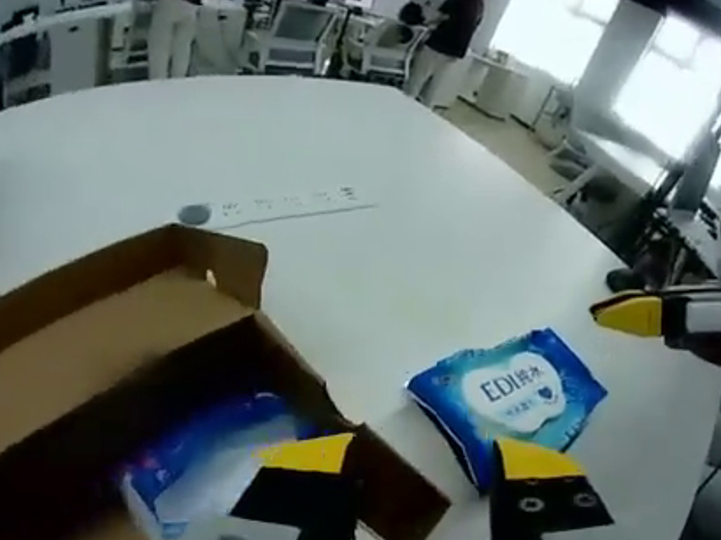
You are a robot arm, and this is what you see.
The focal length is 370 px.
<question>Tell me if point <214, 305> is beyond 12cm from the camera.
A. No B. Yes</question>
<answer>B. Yes</answer>
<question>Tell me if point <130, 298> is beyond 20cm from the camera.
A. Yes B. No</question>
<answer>A. Yes</answer>
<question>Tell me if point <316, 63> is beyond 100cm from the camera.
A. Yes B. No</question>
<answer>A. Yes</answer>
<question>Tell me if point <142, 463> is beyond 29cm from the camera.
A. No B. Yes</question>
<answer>A. No</answer>
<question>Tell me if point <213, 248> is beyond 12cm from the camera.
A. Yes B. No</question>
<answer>A. Yes</answer>
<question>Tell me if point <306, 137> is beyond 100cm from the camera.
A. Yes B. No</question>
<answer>B. No</answer>
